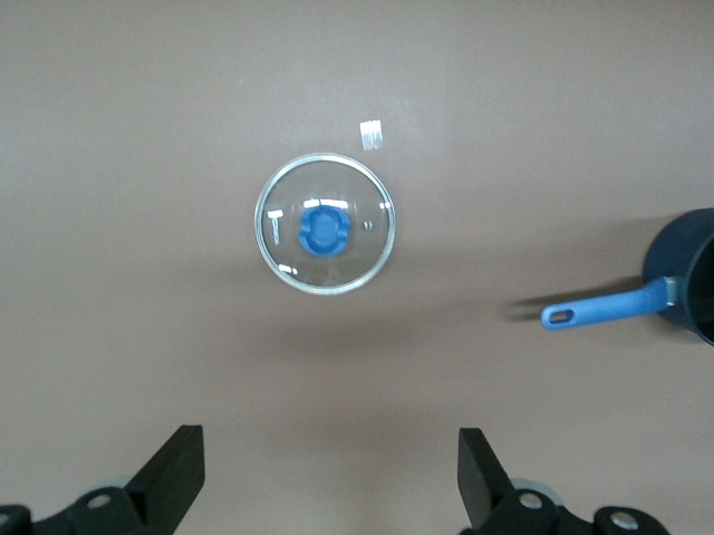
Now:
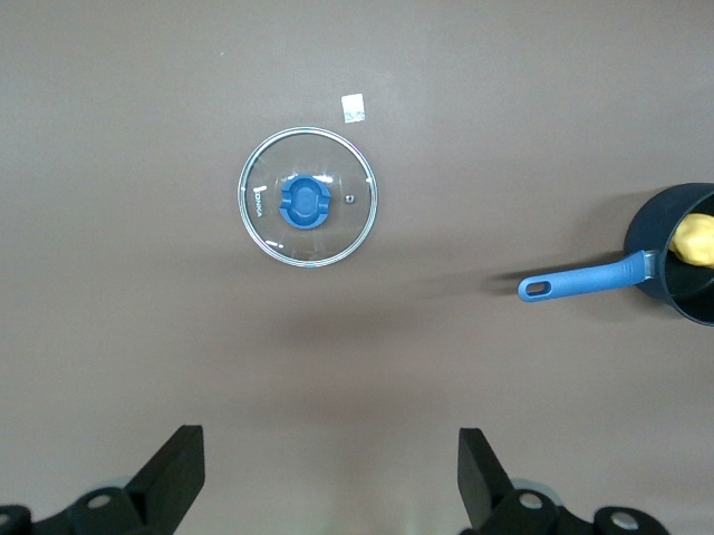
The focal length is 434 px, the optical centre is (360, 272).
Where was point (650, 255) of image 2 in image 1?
[673, 282]
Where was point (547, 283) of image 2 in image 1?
[570, 311]
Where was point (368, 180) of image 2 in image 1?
[386, 205]
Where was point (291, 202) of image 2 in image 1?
[310, 230]
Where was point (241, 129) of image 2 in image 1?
[259, 156]
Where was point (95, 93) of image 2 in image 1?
[113, 120]
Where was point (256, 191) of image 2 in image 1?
[272, 216]
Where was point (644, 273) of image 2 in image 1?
[666, 300]
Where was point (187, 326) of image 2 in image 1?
[201, 353]
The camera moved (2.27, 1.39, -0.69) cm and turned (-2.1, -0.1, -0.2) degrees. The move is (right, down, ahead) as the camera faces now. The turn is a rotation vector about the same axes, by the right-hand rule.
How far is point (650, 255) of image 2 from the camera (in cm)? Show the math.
Match in image 1: (673, 282)
Lens distortion: small
Without the rotation = (673, 282) rotated by (2.1, 0.1, 0.2) degrees = (674, 267)
Parallax in x = 674 − 650 = 24 px
Pixels from centre = 674 − 360 = 314 px
Depth = (focal length × move right − pixels from centre × move ahead) ÷ parallax = (434 × 2.27 − 314 × (-0.69)) ÷ 24 = (985.18 − (-216.66)) ÷ 24 = 1201.84 ÷ 24 = 50.1 cm
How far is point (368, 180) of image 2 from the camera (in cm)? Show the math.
Match in image 1: (386, 205)
Lens distortion: small
Without the rotation = (386, 205) rotated by (2.1, 0.1, 0.2) degrees = (387, 189)
Parallax in x = 387 − 368 = 19 px
Pixels from centre = 387 − 360 = 27 px
Depth = (focal length × move right − pixels from centre × move ahead) ÷ parallax = (434 × 2.27 − 27 × (-0.69)) ÷ 19 = (985.18 − (-18.63)) ÷ 19 = 1003.81 ÷ 19 = 52.8 cm
